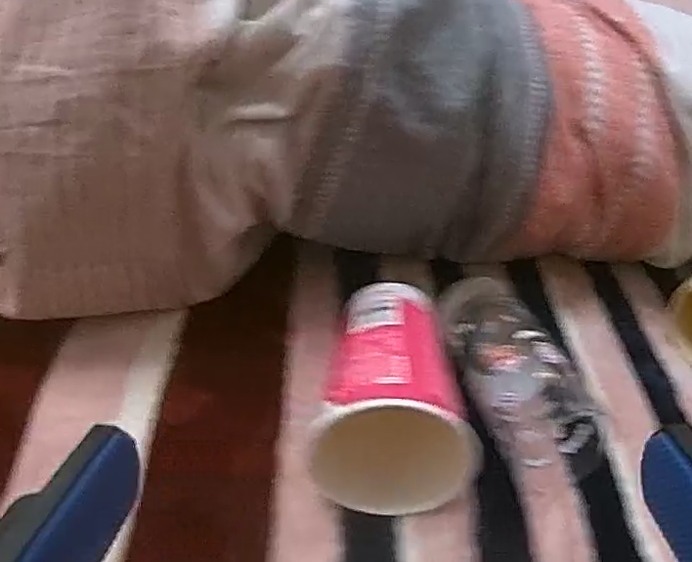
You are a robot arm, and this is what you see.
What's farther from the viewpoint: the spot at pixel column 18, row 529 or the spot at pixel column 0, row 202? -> Farther: the spot at pixel column 0, row 202
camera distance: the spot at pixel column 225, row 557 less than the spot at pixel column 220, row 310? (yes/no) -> Yes.
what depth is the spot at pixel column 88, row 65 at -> I'd estimate 275 mm.
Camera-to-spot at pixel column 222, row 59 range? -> I'd say 312 mm.
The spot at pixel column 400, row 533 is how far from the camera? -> That's 290 mm.
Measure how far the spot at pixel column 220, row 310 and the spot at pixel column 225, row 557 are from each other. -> roughly 187 mm
